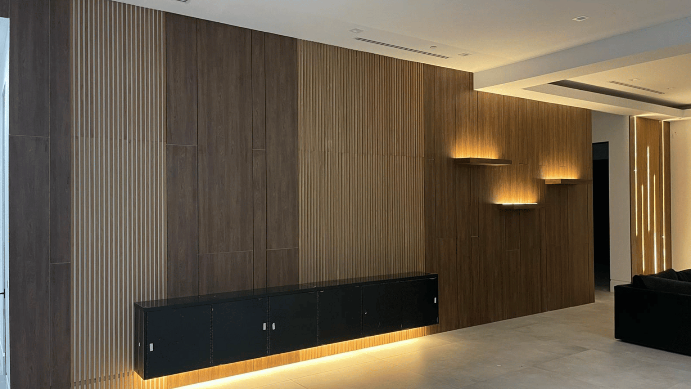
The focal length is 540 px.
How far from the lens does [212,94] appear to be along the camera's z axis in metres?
5.32

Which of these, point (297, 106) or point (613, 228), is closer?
point (297, 106)

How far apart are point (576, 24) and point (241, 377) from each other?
4.92 meters

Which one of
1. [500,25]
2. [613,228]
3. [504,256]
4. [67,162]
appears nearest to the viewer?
[67,162]

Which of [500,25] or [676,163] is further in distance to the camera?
[676,163]

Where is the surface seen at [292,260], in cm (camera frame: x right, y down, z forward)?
(-58, 72, 582)

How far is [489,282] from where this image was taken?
25.2 ft

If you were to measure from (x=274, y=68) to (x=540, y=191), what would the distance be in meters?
4.81

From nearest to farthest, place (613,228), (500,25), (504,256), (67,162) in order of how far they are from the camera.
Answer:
1. (67,162)
2. (500,25)
3. (504,256)
4. (613,228)

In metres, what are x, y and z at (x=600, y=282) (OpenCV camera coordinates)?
(5.59, 1.93, 11.77)

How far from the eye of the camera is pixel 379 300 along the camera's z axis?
602cm

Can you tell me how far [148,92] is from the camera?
4988 mm

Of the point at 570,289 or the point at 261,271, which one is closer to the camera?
the point at 261,271

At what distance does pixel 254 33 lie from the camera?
5594 mm

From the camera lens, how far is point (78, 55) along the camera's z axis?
4.63 metres

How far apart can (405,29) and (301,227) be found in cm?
238

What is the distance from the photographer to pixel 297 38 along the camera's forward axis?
5.88 m

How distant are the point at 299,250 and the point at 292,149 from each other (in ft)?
3.64

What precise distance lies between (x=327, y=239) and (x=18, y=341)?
3095 mm

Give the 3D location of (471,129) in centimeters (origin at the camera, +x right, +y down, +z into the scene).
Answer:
(176, -90, 750)

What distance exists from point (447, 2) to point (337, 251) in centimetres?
293

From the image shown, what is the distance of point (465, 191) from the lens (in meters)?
7.44

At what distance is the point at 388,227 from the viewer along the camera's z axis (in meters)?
6.68
